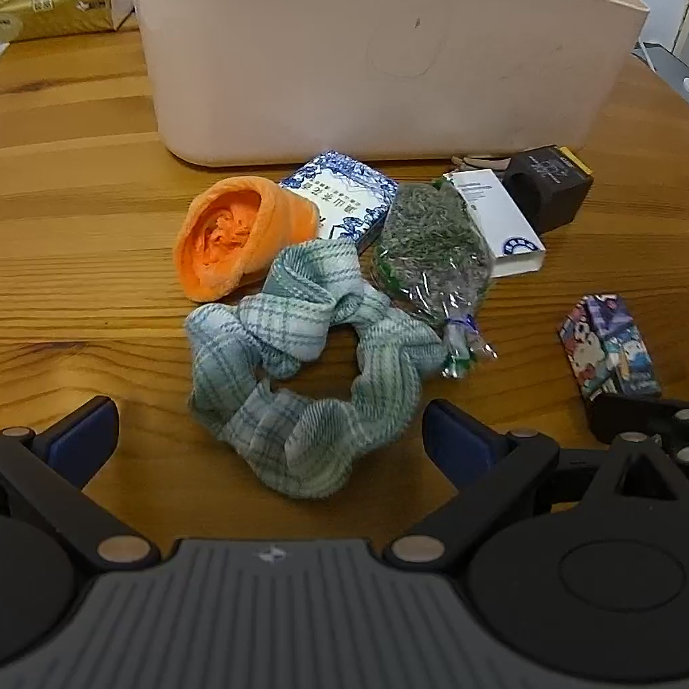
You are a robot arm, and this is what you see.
**Question:** Picture-wise, is the plaid cloth @ (303, 446) up or down from the beige bin @ (299, 31)?
**Answer:** down

**Question:** Quick check: is the plaid cloth @ (303, 446) narrow enough for fingers that open to 4 in? Answer yes or no.
**Answer:** yes

